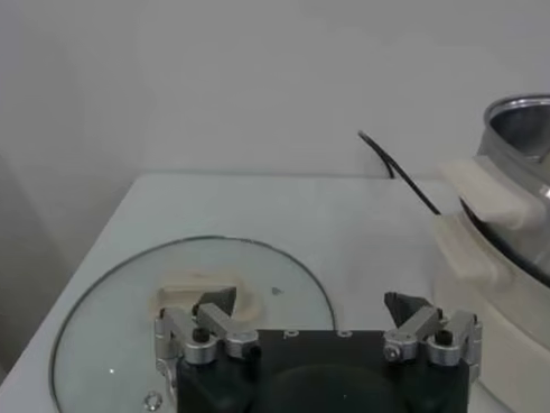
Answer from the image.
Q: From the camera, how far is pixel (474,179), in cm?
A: 28.0
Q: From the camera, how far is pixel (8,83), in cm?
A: 57.4
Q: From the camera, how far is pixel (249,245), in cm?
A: 49.1
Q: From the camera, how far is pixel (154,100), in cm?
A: 58.9
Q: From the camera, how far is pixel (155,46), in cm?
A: 54.7
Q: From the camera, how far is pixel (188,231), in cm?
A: 52.2
